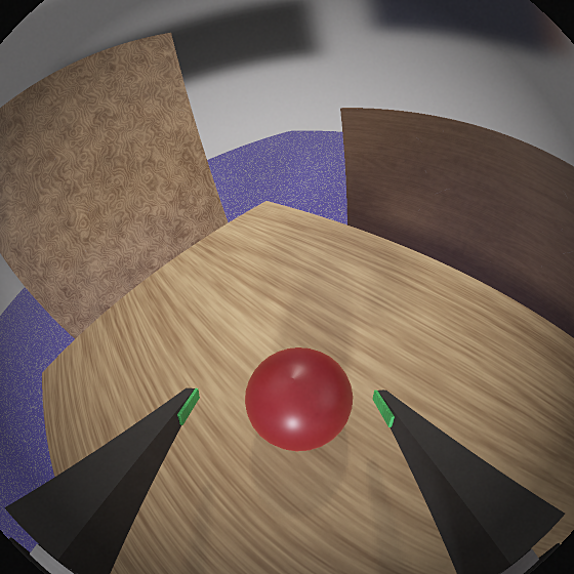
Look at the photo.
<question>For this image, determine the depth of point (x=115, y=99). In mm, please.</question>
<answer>268mm</answer>
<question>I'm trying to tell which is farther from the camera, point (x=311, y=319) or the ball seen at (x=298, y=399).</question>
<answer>Point (x=311, y=319)</answer>
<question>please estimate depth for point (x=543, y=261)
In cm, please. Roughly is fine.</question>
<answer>28cm</answer>
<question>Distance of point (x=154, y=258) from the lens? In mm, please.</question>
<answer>510mm</answer>
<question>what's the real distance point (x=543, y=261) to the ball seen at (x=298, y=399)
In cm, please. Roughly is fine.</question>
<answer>58cm</answer>
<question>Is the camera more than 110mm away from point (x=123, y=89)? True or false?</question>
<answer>True</answer>
